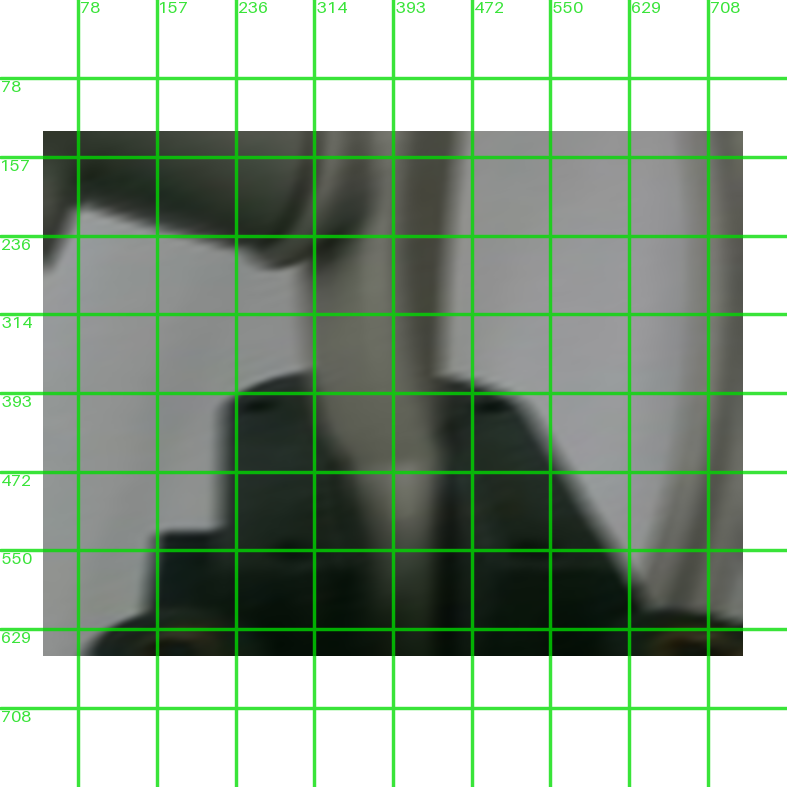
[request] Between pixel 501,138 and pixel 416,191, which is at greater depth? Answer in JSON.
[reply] {"answer": "pixel 501,138"}
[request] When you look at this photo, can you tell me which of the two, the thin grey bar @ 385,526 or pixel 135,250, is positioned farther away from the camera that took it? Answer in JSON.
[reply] {"answer": "pixel 135,250"}
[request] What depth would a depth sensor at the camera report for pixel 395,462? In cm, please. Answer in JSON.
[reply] {"answer_cm": 9.0}
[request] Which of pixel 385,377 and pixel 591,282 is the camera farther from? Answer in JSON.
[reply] {"answer": "pixel 591,282"}
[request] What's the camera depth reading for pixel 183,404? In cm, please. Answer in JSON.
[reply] {"answer_cm": 23.7}
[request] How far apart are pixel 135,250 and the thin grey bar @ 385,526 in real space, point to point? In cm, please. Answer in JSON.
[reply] {"answer_cm": 18.3}
